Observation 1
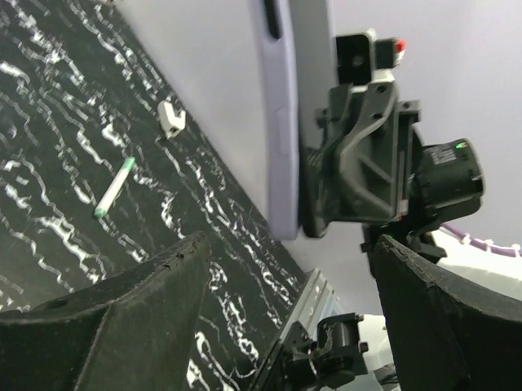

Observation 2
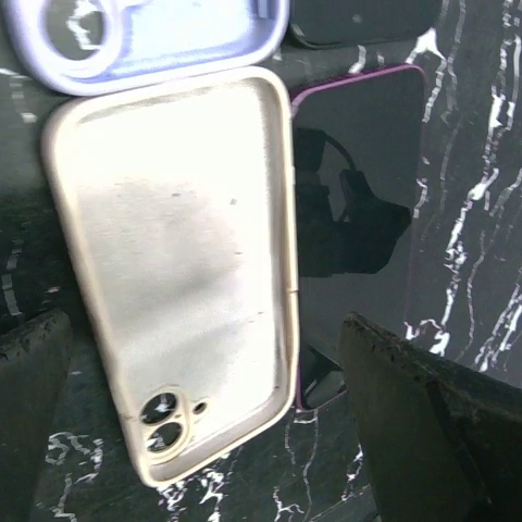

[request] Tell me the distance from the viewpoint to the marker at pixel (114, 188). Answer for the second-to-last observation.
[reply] 18.6 in
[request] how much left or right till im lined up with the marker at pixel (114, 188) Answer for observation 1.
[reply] Left: 9.6 in
